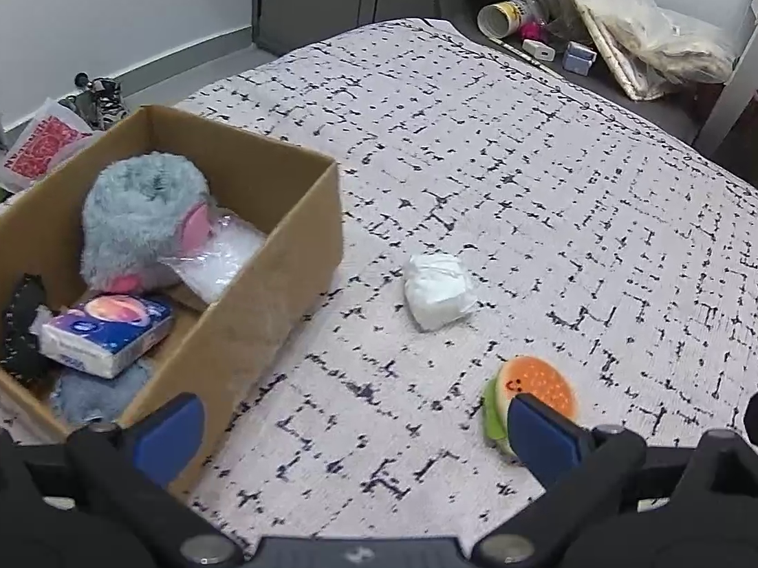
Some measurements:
Is it accurate to tell a viewer of this photo that the grey-blue fluffy toy sits on the left side of the white wrapped soft pack at (437, 290)?
A. yes
B. no
-> A.
Does dragging the tissue pack at (106, 335) leftward take it away from the middle of the image?
A. no
B. yes
-> B.
Suppose the image is mirrored across its vertical midline. Is the tissue pack at (106, 335) then right or left of centre?
A. right
B. left
-> A.
If a sheet were pulled sideways across the picture so it covered the white wrapped soft pack at (437, 290) before the grey-blue fluffy toy, which side would it come from, left or right?
A. right
B. left
-> A.
